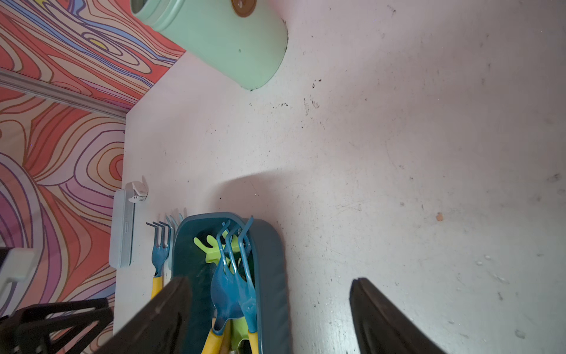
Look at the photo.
the mint-green cup at (x=220, y=39) L/R of the jaws:
left
fingertip approach distance the teal storage box at (x=268, y=275) (centimeters):
7.8
EE-frame vertical error the mint-green cup at (x=220, y=39) (centimeters; count down as positive):
-11.8
fingertip approach distance the mint-green cup at (x=220, y=39) (centimeters):
20.5
sideways alignment to the teal storage box at (x=268, y=275) (centimeters; use signs: + is right):
-0.6
